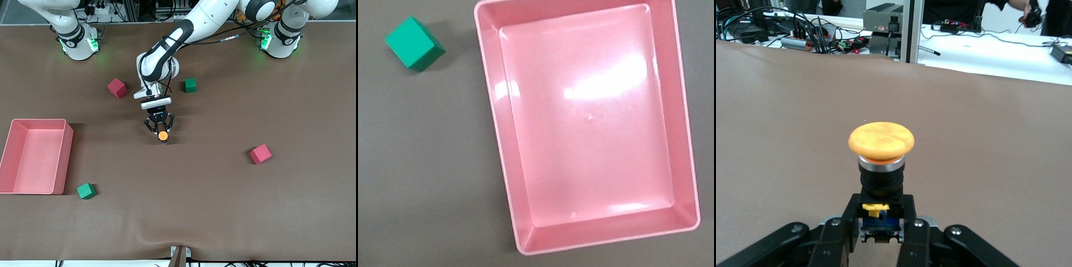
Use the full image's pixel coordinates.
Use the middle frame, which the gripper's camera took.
### Tell me how far it is between the spot at (572, 233) and the pink plastic tray at (680, 119). [cm] Reply in plain English.
Around 21.3cm.

### I'd like to know how much farther the spot at (487, 242) is than the pink plastic tray at (680, 119) from where the camera is. [cm] Reply in plain English.
Close to 11.3cm.

### camera to the spot at (572, 123) longer than camera to the spot at (689, 220)?
Yes.

### Depth of the spot at (644, 19) from the viewer, in cm? Reply in plain English.
It's roughly 60.3cm from the lens.

### How much distance separates the camera from the spot at (572, 233), in cm? Reply in plain English.
Approximately 57.3cm.

### How far is the spot at (572, 244) from where the picture was taken, in cm? Reply in plain English.
That's 52.9cm.

